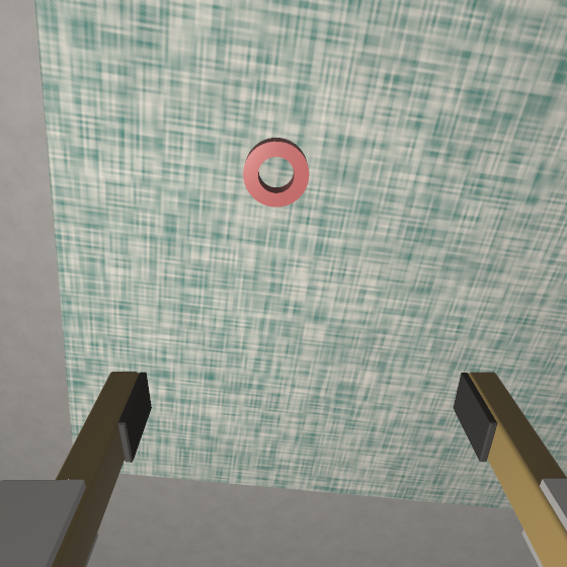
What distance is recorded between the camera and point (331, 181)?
0.429 meters

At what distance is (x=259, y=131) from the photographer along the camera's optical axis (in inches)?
16.06

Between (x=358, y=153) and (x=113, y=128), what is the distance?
8.56 inches

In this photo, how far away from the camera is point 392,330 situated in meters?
0.504

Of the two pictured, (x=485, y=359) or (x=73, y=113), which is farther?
(x=485, y=359)

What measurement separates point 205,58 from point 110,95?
87 millimetres

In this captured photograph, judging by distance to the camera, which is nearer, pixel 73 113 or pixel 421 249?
pixel 73 113

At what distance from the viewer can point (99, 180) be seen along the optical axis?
427mm

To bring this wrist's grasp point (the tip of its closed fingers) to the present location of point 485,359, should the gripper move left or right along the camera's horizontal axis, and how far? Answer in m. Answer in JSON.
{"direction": "right", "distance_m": 0.221}

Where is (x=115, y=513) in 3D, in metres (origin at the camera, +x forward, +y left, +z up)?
(1.860, 0.672, -0.924)

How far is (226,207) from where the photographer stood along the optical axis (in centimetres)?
43.9

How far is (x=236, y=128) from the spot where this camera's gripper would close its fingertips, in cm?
30.5

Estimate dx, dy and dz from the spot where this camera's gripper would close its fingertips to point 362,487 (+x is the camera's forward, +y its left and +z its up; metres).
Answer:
(0.457, -0.099, -0.235)

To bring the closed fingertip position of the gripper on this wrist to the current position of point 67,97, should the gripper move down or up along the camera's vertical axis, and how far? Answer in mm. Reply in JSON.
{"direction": "up", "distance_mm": 195}

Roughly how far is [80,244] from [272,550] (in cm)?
192.8

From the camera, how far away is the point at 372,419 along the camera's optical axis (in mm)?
563

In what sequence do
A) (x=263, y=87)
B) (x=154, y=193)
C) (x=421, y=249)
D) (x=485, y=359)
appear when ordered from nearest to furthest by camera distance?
(x=263, y=87) → (x=154, y=193) → (x=421, y=249) → (x=485, y=359)

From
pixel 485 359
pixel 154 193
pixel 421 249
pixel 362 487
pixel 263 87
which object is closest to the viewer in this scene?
pixel 263 87

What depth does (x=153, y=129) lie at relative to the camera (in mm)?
406

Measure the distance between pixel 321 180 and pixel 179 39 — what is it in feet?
0.543

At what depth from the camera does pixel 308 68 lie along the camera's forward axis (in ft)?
1.264

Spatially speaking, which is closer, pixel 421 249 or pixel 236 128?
pixel 236 128

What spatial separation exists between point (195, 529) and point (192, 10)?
199.0 centimetres

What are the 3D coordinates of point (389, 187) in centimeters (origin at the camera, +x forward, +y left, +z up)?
(43.2, -9.9, 8.9)

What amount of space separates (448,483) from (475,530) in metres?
1.623

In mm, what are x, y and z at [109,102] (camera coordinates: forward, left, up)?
(396, 148, 154)

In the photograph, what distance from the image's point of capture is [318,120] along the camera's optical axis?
40.4 centimetres
